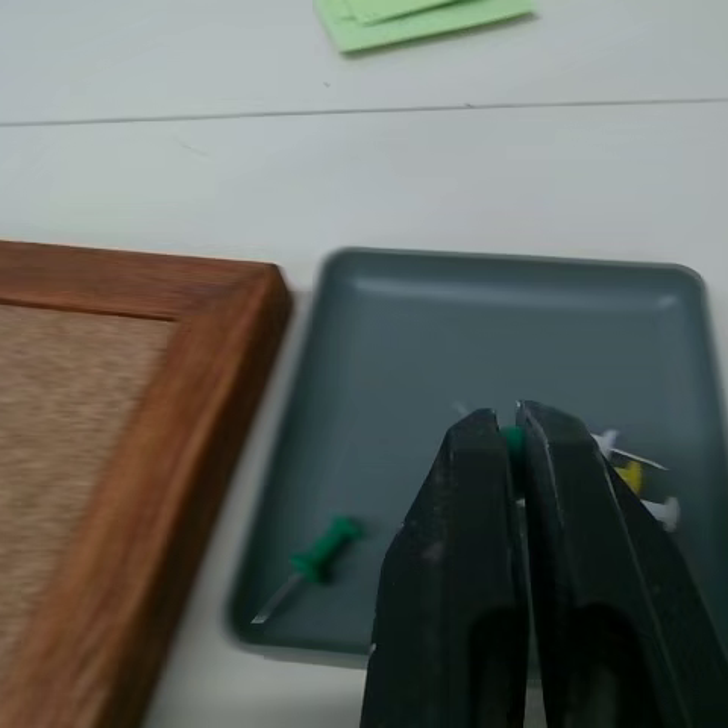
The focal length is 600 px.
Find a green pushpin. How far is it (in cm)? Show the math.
Pixel: (311, 564)
Endpoints: (255, 616), (357, 525)
Size in pixels = sqrt((357 - 255)**2 + (616 - 525)**2) = 137 px
True size ~ 2.7 cm
Distance = focal length * true size / size in pixels = 600 * 2.7 / 137 = 11.8 cm
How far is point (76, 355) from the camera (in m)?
0.143
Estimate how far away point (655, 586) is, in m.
0.060
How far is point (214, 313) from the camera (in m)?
0.149
